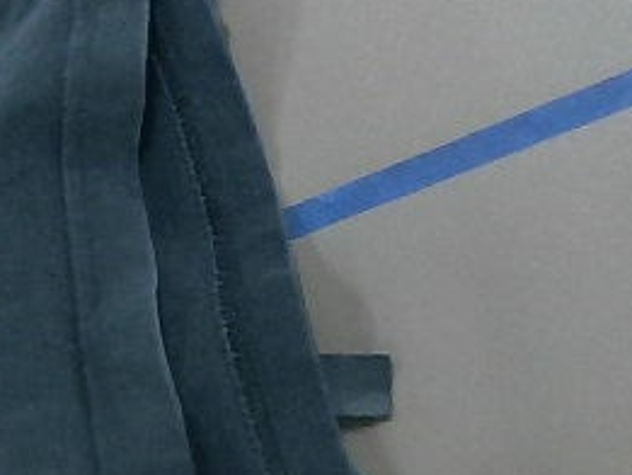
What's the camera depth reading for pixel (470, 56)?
About 30.3 cm.

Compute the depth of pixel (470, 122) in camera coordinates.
About 29.7 cm.

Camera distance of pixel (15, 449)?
About 28.3 cm.

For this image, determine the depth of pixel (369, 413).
About 28.1 cm.

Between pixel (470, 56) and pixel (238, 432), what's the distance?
About 11.7 cm.

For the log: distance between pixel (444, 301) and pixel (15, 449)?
About 11.2 cm.

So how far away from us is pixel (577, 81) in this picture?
About 28.8 cm.

